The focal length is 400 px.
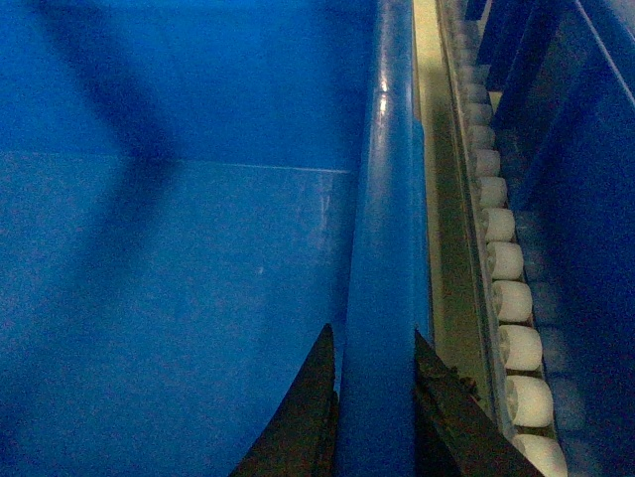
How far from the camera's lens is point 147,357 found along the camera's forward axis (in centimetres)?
25.6

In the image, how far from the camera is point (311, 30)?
233mm

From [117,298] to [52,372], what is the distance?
58mm

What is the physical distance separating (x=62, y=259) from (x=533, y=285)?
0.357 metres

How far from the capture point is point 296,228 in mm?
299

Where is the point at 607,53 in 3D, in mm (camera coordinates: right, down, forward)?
(136, -92, 189)

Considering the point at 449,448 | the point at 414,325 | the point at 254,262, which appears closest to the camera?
the point at 449,448

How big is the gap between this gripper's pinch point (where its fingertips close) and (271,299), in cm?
17.5

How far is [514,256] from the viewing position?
0.319 meters

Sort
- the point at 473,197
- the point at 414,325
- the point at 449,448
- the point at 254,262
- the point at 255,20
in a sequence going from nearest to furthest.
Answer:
the point at 449,448
the point at 414,325
the point at 255,20
the point at 254,262
the point at 473,197

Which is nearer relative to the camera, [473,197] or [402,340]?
[402,340]

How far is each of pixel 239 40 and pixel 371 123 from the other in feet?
0.518

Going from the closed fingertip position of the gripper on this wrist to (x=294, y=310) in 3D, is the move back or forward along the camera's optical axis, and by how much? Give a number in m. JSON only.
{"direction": "forward", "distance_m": 0.163}

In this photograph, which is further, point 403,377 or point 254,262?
point 254,262

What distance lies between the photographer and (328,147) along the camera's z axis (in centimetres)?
31.2

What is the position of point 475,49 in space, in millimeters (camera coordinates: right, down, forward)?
(198, -256, 513)

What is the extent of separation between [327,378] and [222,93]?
0.838 feet

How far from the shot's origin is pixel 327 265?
0.921 ft

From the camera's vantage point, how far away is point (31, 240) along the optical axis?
308 mm

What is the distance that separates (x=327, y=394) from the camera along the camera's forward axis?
76mm

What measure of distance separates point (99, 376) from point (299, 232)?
162 mm

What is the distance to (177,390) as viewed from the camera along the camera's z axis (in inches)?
9.59

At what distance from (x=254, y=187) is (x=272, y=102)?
68mm

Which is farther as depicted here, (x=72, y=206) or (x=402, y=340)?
(x=72, y=206)

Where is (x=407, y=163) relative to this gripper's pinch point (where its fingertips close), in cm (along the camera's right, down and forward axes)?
(1.7, -4.8, 1.9)

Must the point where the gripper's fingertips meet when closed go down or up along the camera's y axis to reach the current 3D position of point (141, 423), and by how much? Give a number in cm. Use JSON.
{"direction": "down", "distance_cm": 8.1}

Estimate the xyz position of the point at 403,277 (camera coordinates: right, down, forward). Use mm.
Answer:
(19, 7, 96)
